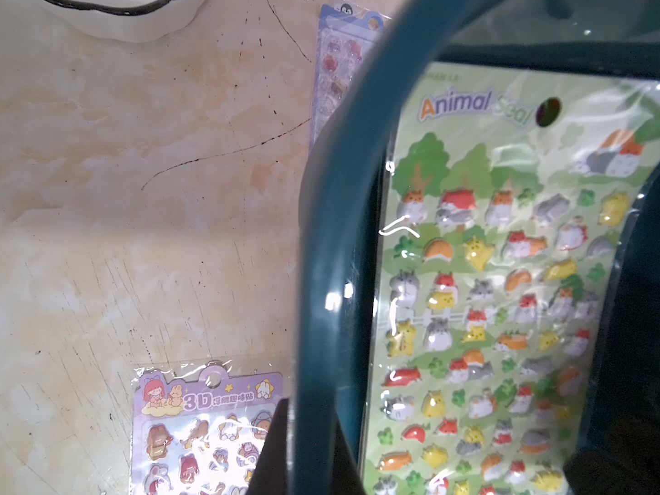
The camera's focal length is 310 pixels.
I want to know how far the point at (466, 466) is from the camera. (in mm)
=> ~129 mm.
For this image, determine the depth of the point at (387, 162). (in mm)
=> ~91 mm.
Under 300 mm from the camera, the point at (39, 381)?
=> Yes.
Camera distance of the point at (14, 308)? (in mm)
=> ~154 mm.
